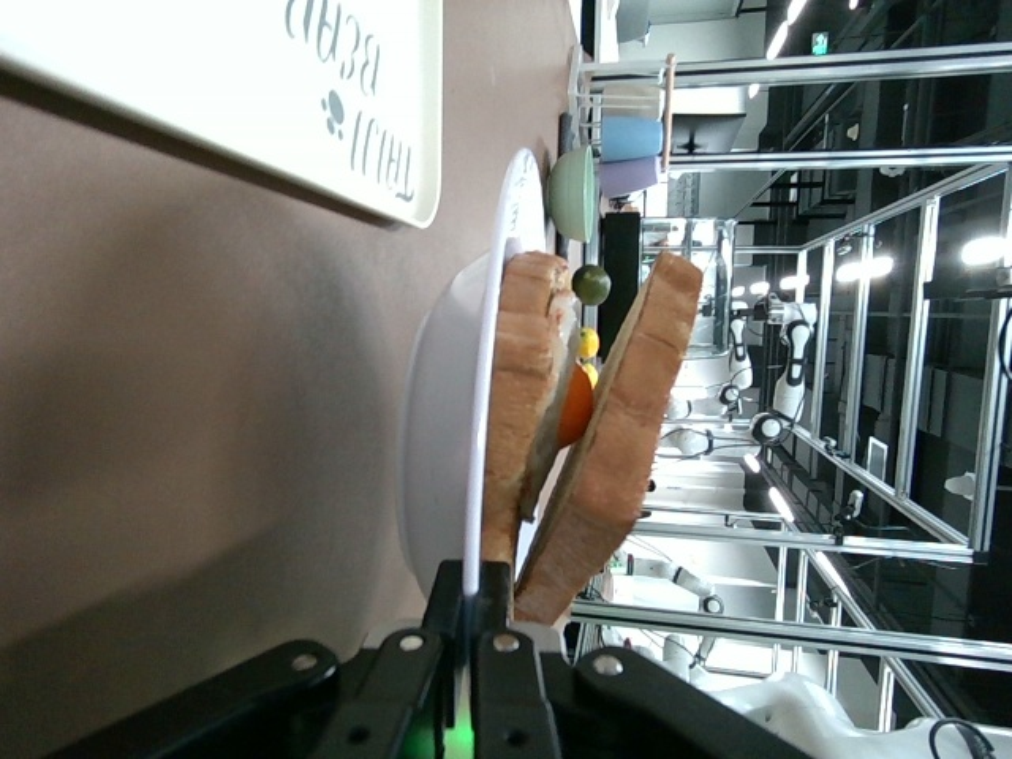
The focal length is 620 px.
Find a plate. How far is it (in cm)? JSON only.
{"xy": [445, 422], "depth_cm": 15.7}
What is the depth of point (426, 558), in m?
0.176
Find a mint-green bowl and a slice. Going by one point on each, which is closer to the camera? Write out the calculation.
Mint-green bowl: at (574, 201), depth: about 83.8 cm
Slice: at (595, 505), depth: about 15.6 cm
Comparison: 15.6 < 83.8
Closer to the camera: slice
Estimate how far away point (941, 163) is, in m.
1.674
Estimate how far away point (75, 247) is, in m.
0.144
